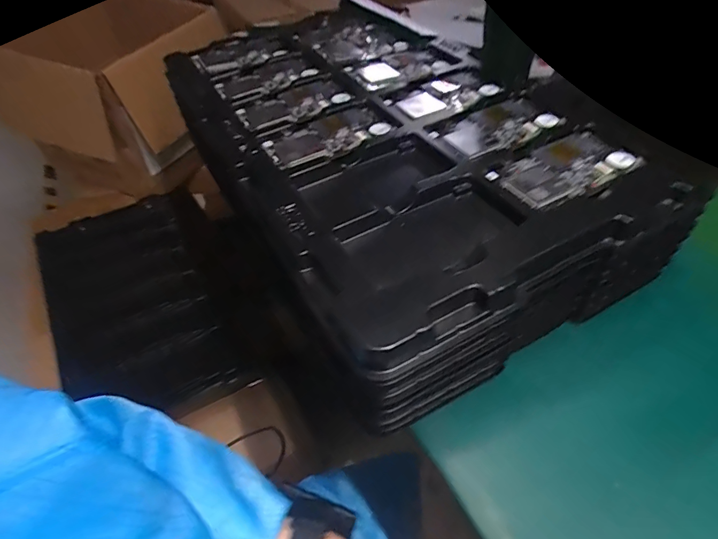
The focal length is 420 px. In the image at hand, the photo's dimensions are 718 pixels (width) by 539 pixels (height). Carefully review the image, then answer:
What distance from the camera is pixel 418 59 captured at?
0.524m

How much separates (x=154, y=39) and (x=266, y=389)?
2.512 ft

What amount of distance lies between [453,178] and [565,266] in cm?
11.4

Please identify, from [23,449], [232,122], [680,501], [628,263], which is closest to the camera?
[23,449]

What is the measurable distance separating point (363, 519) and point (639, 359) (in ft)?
1.063

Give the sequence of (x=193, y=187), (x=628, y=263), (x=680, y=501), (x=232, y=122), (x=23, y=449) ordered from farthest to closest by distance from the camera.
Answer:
(x=193, y=187), (x=232, y=122), (x=628, y=263), (x=680, y=501), (x=23, y=449)

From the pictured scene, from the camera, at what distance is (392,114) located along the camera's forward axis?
443 mm

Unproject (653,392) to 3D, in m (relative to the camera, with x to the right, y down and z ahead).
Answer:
(0.230, 0.096, 0.330)

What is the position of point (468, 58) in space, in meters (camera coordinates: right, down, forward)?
(0.135, -0.260, 0.522)

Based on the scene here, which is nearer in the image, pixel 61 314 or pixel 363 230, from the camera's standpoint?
pixel 363 230

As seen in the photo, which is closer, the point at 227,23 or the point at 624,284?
the point at 624,284

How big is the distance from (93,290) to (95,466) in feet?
2.647

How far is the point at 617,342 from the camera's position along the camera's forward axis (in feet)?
1.189

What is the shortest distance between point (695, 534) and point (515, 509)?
0.353 feet

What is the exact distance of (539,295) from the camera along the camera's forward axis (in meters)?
0.303

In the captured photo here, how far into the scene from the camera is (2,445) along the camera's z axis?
0.468 feet

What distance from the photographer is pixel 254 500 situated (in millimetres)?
304

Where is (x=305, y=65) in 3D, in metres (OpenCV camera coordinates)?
(-0.070, -0.267, 0.553)

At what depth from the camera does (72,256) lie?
2.804ft

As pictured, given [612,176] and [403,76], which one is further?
[403,76]

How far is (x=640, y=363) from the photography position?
1.142 ft

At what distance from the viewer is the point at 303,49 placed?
572 mm

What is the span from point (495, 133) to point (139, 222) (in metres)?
0.822
